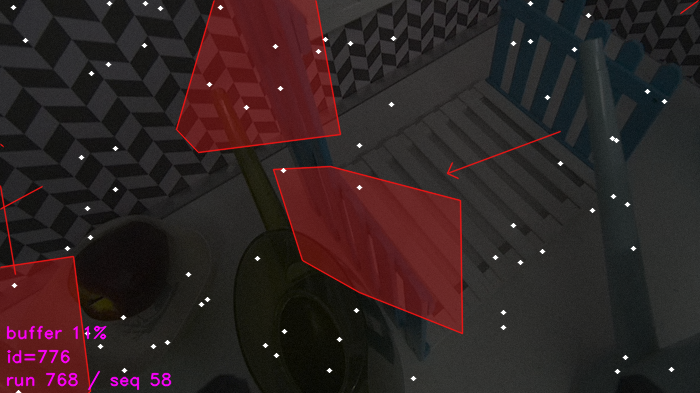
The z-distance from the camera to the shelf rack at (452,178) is 47.6 cm.
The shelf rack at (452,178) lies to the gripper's right.
